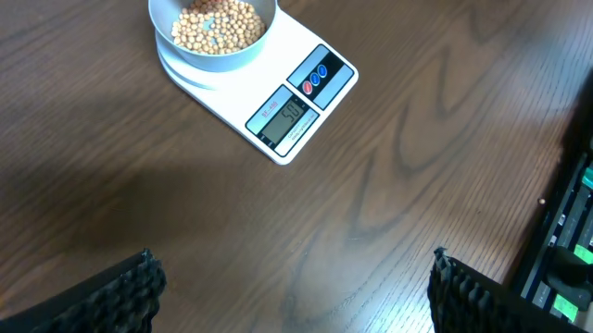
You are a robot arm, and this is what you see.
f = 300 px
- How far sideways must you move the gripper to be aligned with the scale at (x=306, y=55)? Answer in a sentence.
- The left/right gap between the gripper fingers and the scale at (x=306, y=55) measures 9 millimeters right.
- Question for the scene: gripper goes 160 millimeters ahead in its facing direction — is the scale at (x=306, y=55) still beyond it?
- Yep
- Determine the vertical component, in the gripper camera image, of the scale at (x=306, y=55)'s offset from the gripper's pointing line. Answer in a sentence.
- The end-effector-frame vertical offset from the gripper line to the scale at (x=306, y=55) comes out to 33 millimeters up.
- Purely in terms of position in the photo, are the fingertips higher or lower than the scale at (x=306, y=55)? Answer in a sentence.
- In the photo, the fingertips appear lower than the scale at (x=306, y=55).
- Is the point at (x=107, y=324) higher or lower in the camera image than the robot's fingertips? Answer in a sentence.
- In the camera image, the point at (x=107, y=324) appears lower than the robot's fingertips.
